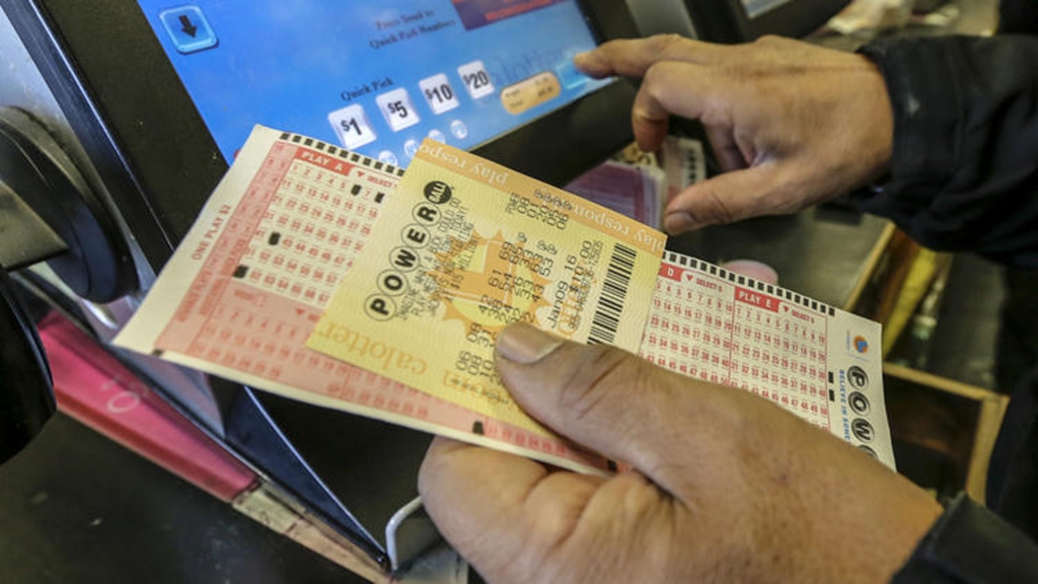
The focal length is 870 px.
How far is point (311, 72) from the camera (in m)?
0.28
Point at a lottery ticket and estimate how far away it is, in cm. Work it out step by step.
Location: (603, 299)
Edges: (172, 258), (878, 357)
Apparent span = sqrt((878 - 172)^2 + (357 - 258)^2) = 713 px
Actual span ≈ 19.0 cm
Distance from the camera = focal length * actual span / apparent span = 870 * 19.0 / 713 = 23.2 cm
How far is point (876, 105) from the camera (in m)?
0.34
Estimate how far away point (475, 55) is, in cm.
32.5
